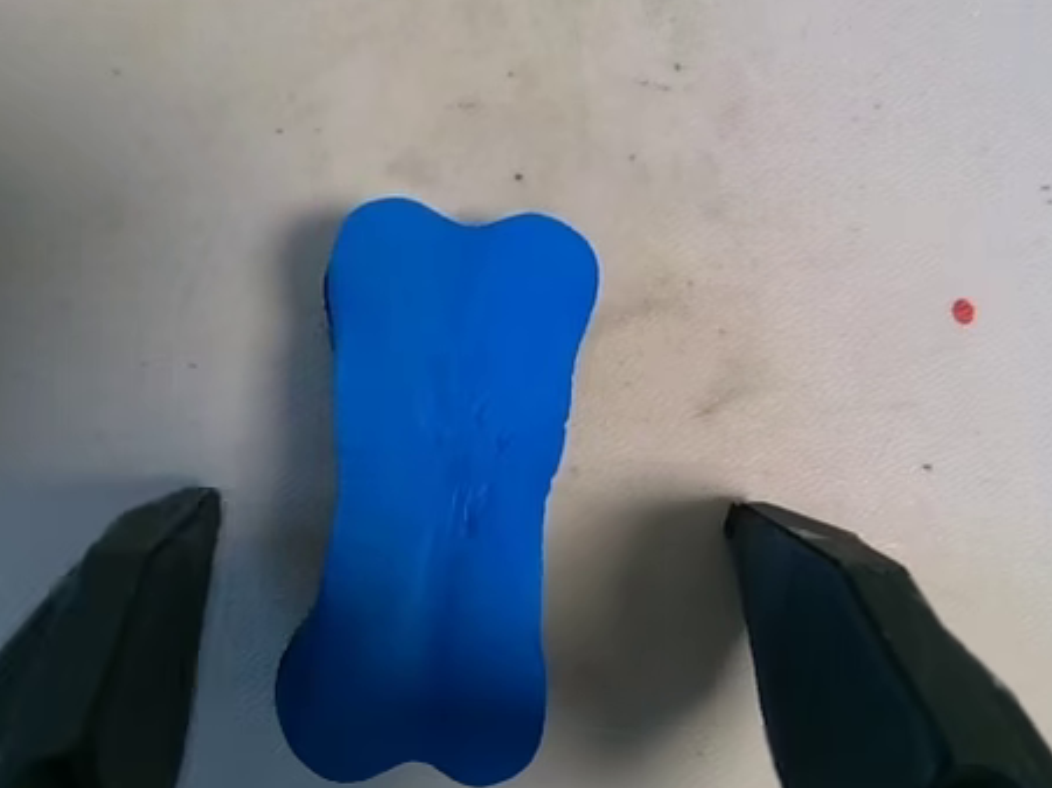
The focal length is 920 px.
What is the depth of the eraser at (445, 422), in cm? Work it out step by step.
True size ≈ 6.7 cm
Endpoints: (404, 764), (469, 224)
Size in the image = √((469 − 404)² + (764 − 224)²) = 544 px
Depth = focal length × true size ÷ size in the image = 920 × 6.7 ÷ 544 = 11.3 cm
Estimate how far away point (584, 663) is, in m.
0.129
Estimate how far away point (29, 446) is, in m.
0.128
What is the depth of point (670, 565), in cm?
12.9
